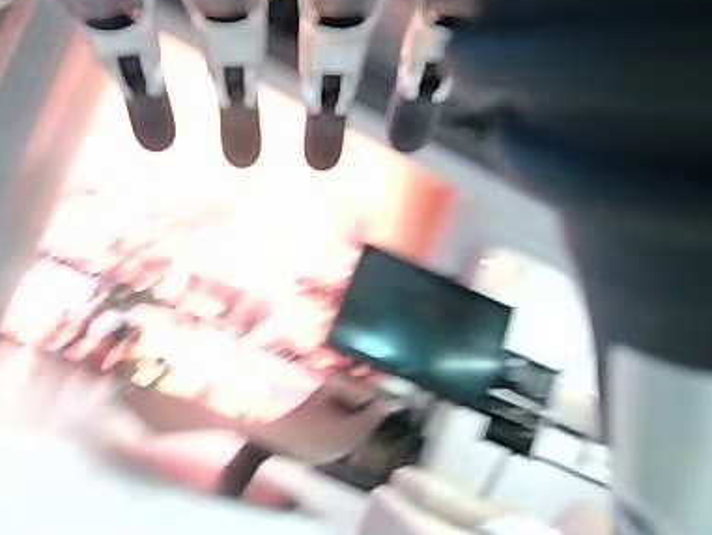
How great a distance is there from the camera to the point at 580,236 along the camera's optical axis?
0.084 metres

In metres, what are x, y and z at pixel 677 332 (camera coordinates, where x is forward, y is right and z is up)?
(0.093, 0.048, -0.010)

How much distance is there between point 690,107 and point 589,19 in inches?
0.53

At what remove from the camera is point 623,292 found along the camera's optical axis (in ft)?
0.291

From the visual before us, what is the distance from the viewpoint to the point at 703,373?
10.1 centimetres

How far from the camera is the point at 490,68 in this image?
70 mm

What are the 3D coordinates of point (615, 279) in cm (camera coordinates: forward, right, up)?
(8.7, 3.6, -0.2)

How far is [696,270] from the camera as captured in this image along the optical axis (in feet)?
0.251

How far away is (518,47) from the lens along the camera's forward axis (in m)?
0.065

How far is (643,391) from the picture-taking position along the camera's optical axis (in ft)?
0.567

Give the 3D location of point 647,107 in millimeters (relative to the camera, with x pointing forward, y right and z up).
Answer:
(62, 28, 16)

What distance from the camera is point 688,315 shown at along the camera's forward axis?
0.086 m

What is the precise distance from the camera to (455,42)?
0.234 ft
